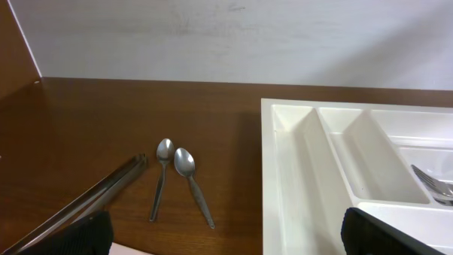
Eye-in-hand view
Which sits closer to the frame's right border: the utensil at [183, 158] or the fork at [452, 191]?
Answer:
The fork.
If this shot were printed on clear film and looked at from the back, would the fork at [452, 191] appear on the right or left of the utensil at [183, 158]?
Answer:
Left.
